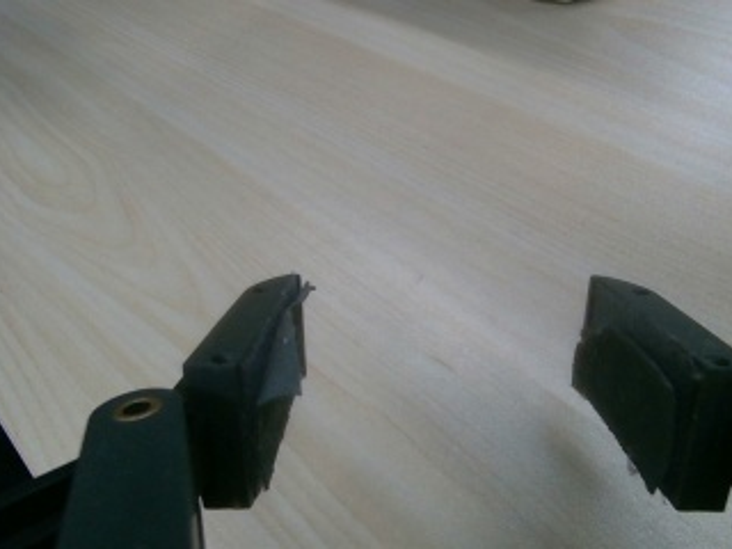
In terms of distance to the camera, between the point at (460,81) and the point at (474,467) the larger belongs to the point at (460,81).
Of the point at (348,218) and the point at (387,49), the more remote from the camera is the point at (387,49).
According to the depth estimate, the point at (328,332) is 14.8 cm from the camera.
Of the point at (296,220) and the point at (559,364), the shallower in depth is the point at (559,364).
